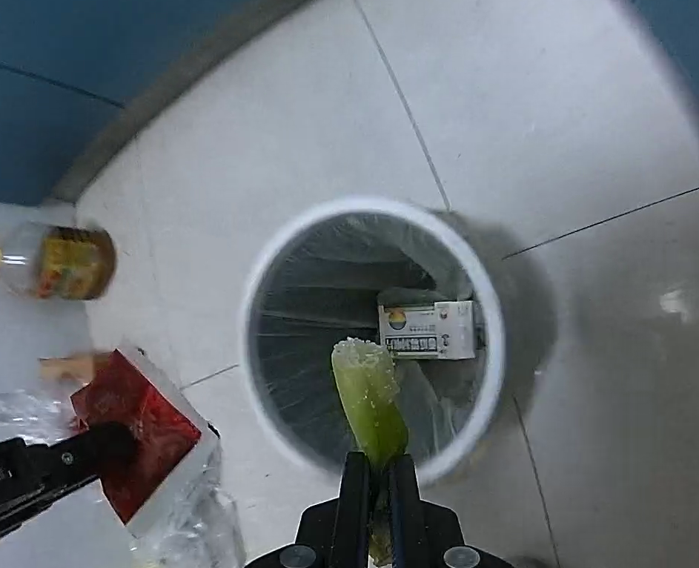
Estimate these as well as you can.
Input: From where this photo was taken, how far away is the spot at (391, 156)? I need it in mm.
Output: 652 millimeters
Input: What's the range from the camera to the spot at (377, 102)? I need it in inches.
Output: 26.4 inches
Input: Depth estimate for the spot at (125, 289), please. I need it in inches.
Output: 36.8 inches
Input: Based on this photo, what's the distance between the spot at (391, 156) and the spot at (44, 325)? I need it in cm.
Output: 84.5 centimeters
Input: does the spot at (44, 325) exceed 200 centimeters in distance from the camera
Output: no
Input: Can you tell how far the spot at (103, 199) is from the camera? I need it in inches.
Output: 39.9 inches
